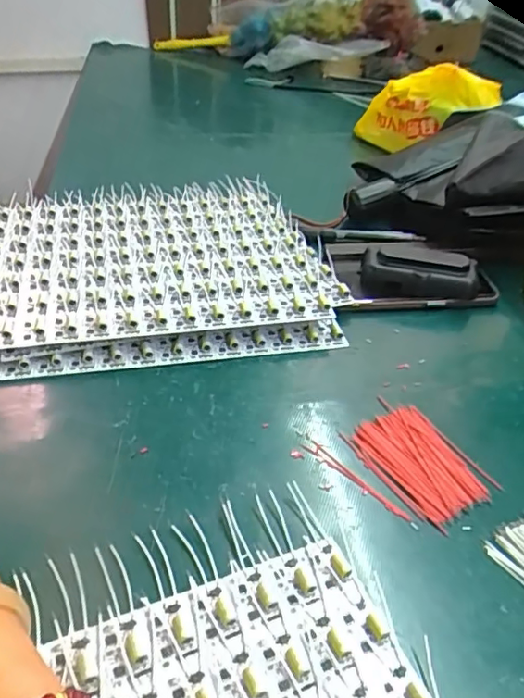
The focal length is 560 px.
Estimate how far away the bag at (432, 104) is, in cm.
75.8
